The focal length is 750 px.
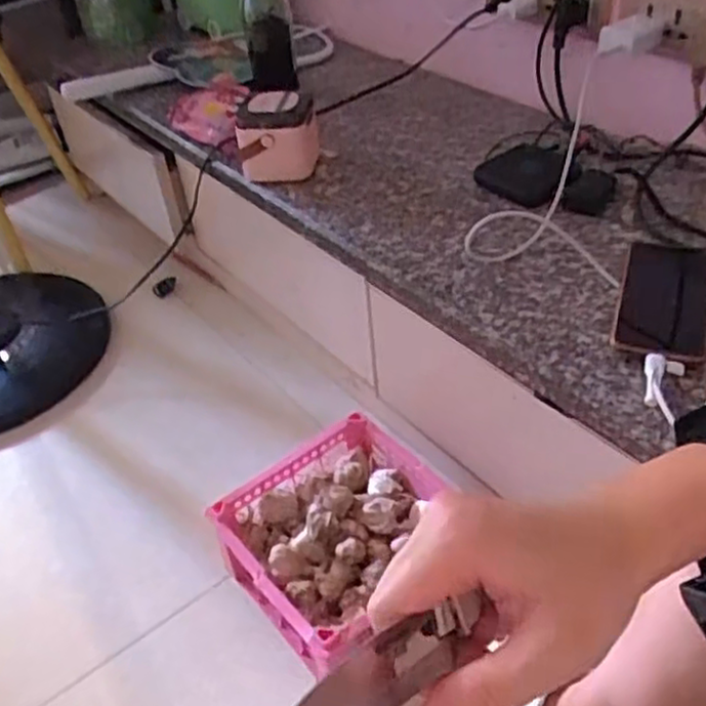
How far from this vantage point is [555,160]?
88.8 cm

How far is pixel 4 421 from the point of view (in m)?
1.152

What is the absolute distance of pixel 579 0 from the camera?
0.945 meters

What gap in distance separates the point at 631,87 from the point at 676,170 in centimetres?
11.3

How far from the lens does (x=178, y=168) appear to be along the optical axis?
1209 mm

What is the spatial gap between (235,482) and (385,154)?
0.497 m

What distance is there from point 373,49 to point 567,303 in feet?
2.589

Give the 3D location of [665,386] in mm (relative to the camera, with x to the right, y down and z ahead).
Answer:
(259, 28, 622)

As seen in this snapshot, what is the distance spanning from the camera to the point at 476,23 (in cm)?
102.3

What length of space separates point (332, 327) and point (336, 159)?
0.744ft

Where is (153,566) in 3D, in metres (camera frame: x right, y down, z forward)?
(-0.248, 0.264, 0.925)

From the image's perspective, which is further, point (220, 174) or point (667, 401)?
point (220, 174)

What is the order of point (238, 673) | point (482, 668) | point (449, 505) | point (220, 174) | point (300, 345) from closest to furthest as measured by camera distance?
point (482, 668) < point (449, 505) < point (238, 673) < point (220, 174) < point (300, 345)

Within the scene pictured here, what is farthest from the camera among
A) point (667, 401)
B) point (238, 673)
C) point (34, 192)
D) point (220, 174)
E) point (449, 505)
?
point (34, 192)

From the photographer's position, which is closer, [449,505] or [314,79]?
[449,505]

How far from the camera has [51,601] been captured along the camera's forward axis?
0.879 meters

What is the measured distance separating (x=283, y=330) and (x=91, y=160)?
873mm

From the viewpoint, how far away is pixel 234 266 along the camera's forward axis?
1.262 metres

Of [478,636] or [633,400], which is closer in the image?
[478,636]

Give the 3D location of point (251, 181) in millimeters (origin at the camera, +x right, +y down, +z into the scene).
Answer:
(-132, -223, 966)

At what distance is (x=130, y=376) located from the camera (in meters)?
1.169

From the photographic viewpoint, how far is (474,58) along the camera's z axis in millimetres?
1101

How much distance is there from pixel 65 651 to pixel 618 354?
2.168 feet
